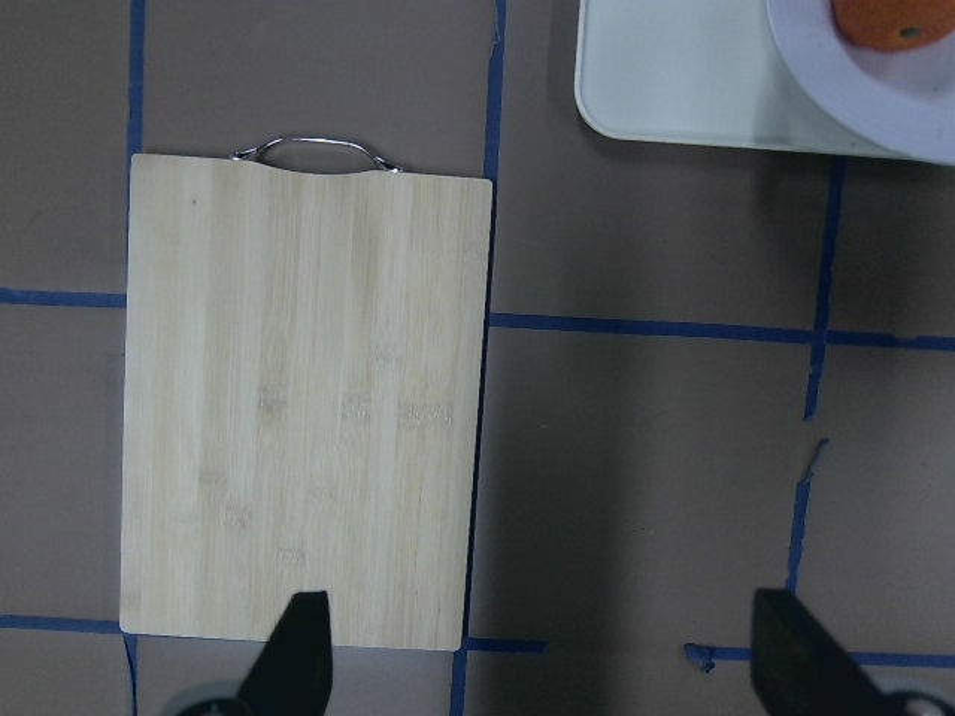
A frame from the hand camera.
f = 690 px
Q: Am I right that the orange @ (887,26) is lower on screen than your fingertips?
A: no
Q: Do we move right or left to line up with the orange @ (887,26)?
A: right
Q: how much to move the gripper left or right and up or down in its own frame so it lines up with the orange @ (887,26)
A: 23.5cm to the right and 23.3cm up
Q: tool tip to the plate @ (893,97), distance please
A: 42.5cm
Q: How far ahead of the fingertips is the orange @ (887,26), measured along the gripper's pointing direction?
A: 28.3cm
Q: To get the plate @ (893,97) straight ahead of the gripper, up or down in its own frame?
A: up
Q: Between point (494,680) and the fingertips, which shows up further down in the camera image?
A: point (494,680)
